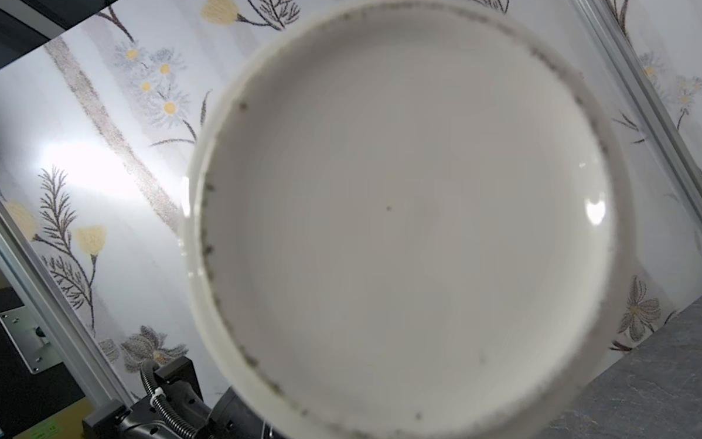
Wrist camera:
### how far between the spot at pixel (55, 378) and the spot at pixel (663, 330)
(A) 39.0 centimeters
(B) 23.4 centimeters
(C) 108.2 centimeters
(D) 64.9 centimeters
C

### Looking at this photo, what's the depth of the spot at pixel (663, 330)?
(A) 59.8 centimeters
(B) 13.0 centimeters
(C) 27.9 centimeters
A

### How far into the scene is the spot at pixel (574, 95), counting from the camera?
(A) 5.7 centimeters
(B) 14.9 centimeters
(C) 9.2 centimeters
A

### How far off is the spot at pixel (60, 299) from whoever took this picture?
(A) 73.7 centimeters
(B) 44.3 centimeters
A

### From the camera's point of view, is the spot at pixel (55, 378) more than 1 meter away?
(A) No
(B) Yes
A

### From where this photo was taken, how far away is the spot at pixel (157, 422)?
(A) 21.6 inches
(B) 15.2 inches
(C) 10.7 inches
B

